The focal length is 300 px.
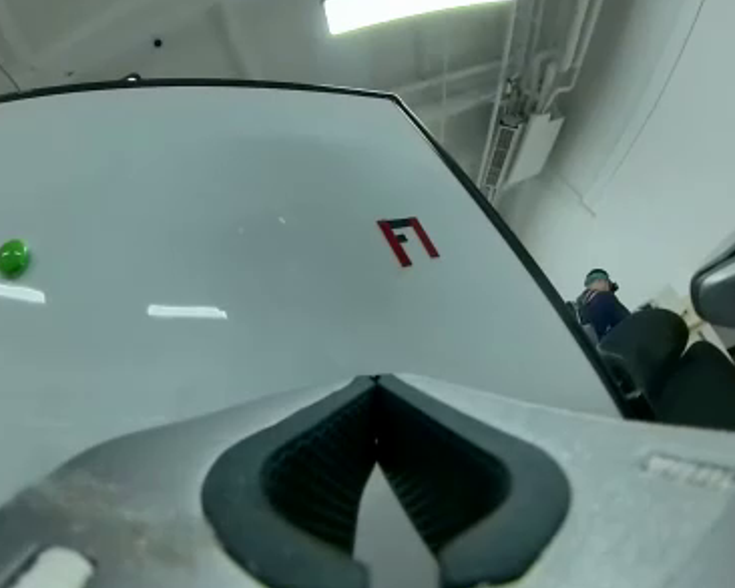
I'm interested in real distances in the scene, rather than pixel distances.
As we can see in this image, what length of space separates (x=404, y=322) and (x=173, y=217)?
0.208 meters

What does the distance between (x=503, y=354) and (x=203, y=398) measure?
227 mm

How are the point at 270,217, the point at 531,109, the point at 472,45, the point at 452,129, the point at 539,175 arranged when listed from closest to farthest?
the point at 270,217 < the point at 472,45 < the point at 531,109 < the point at 452,129 < the point at 539,175

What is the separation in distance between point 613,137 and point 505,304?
10.649 ft

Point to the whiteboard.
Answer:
[197, 203]

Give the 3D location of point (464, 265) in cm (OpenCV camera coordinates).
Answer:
(9.7, -2.6, 29.5)

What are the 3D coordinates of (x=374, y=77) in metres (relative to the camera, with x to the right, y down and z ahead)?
(0.064, -1.770, 2.070)

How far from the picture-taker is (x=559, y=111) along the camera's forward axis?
2425mm

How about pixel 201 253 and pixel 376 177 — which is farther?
pixel 376 177

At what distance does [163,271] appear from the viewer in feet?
0.650

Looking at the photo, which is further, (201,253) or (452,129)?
(452,129)

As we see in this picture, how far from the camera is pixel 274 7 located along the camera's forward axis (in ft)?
4.596

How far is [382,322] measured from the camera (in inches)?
9.32

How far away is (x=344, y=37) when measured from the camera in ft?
5.627

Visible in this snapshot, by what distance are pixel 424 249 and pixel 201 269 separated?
7.76 inches

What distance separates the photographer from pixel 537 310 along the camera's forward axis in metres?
0.294

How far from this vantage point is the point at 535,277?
12.53 inches

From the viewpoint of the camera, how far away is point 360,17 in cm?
108.0
